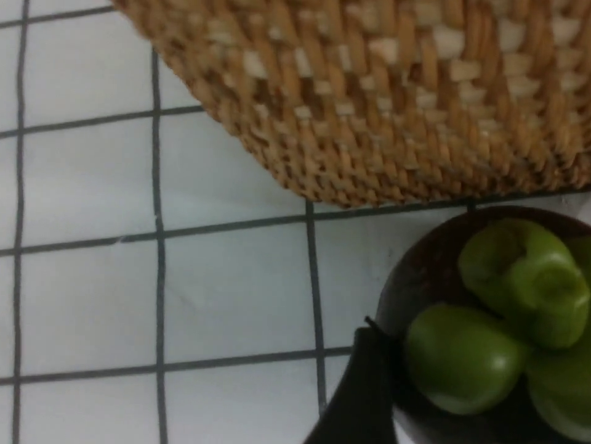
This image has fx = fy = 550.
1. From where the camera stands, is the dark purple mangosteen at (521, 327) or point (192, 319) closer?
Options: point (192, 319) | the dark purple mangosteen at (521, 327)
the dark purple mangosteen at (521, 327)
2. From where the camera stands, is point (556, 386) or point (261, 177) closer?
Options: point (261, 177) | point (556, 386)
point (556, 386)
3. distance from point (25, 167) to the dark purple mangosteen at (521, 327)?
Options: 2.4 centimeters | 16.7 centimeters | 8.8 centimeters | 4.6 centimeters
16.7 centimeters
